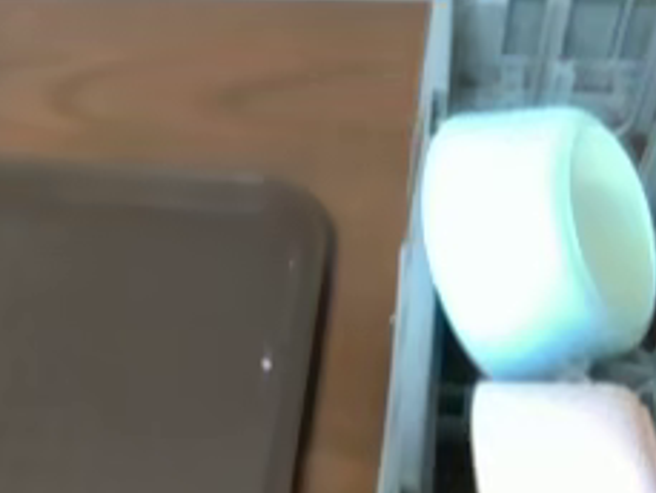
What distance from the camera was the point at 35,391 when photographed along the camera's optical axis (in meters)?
0.43

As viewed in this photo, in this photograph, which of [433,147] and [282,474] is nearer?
[433,147]

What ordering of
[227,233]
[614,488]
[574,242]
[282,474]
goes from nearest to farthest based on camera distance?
[614,488], [574,242], [282,474], [227,233]

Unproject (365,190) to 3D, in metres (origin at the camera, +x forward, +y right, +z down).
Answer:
(0.515, 0.019, -0.030)

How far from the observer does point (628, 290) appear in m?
0.37

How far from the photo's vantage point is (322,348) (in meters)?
0.45

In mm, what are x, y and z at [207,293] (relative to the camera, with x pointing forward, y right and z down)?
(470, -62, 24)

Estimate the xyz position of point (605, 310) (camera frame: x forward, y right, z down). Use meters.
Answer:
(0.351, 0.099, 0.024)

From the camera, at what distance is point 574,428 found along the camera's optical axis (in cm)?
28.2

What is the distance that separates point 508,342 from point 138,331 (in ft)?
0.63

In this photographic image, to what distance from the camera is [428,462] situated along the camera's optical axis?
0.32 metres

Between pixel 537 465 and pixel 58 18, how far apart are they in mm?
470

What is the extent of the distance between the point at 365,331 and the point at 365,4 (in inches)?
9.93

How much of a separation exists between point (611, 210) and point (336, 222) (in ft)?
0.53

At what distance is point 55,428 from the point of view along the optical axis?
16.56 inches

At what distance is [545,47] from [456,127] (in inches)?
7.18

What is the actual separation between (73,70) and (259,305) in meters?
0.22

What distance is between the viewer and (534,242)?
0.34m

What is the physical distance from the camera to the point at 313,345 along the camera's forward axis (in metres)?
0.45

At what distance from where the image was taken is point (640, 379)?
42.0 cm

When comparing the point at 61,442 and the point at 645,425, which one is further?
the point at 61,442

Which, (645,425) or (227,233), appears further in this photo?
(227,233)

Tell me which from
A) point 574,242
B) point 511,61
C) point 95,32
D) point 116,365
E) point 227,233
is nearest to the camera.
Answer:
point 574,242
